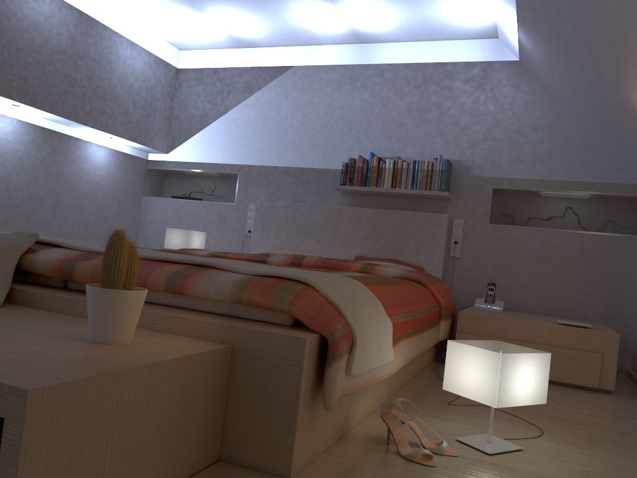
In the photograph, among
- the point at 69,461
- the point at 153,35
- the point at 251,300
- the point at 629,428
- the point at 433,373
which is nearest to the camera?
the point at 69,461

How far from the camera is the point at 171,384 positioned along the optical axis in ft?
4.04

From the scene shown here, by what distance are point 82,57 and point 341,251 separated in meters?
2.50

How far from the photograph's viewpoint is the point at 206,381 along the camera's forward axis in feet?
4.48

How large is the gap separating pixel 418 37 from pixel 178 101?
2.34 metres

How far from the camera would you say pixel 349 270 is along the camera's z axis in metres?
3.37

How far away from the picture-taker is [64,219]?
14.7ft

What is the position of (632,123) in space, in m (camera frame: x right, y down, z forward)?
(1.74, -0.64, 3.04)

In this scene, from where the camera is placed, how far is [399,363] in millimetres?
2114

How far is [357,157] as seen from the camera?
14.4 feet

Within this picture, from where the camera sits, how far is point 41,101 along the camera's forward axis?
3.92 metres

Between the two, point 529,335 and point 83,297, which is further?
point 529,335

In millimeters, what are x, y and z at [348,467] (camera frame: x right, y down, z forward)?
(83, 627, 1513)

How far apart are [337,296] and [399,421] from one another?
1.54 feet

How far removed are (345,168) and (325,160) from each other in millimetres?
351

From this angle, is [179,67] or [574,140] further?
[179,67]

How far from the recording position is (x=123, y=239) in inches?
51.9

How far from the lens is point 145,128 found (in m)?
4.96

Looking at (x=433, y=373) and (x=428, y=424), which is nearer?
(x=428, y=424)

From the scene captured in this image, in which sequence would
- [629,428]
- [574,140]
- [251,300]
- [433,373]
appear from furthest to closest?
[574,140] → [433,373] → [629,428] → [251,300]

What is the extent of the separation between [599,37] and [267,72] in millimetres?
2995

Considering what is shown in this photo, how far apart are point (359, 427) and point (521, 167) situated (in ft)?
9.42

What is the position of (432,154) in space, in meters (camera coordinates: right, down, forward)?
(0.90, -0.67, 4.36)
